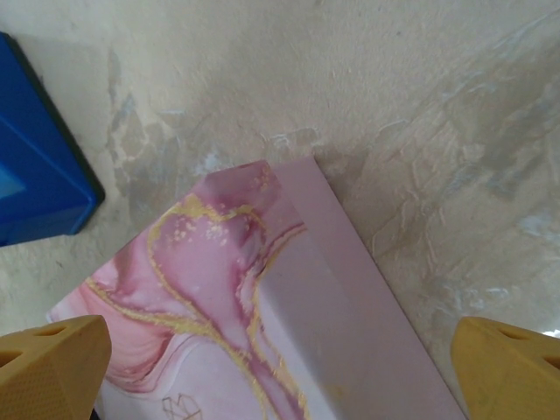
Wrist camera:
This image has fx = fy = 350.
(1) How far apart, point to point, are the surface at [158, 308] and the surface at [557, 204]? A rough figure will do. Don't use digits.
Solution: Fourteen centimetres
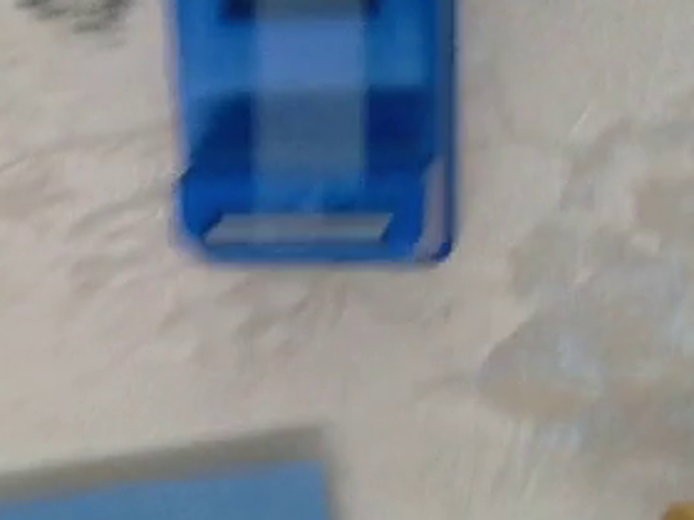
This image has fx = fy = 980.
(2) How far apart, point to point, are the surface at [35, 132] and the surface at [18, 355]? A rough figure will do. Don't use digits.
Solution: Six centimetres
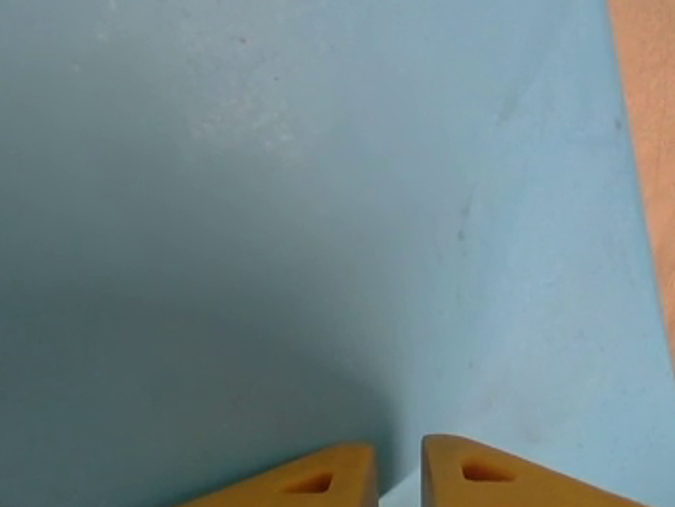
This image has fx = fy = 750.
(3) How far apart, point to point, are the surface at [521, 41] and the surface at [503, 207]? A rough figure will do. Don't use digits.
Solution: Two centimetres
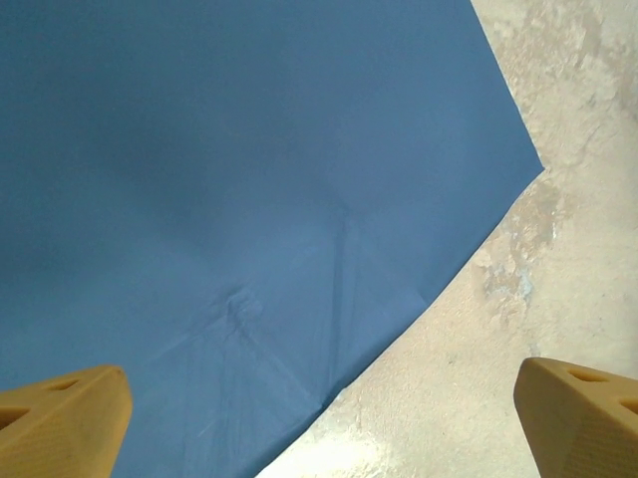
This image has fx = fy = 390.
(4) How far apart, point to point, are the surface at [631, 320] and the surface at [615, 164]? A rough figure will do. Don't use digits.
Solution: Twelve centimetres
